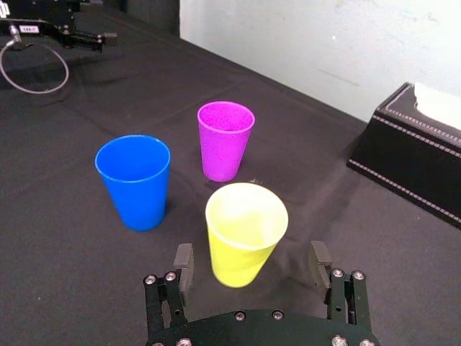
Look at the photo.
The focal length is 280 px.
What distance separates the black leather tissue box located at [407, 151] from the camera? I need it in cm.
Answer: Roughly 34.2 cm.
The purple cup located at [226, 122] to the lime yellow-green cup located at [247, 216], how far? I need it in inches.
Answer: My estimate is 5.7 in.
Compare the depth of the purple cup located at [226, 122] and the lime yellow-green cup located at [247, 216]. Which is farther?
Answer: The purple cup is deeper.
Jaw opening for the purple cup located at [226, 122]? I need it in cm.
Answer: Around 5.4 cm across.
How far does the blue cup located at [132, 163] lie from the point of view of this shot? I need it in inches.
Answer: 11.3 in, roughly.
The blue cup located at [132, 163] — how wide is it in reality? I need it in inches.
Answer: The blue cup located at [132, 163]: about 2.3 in.
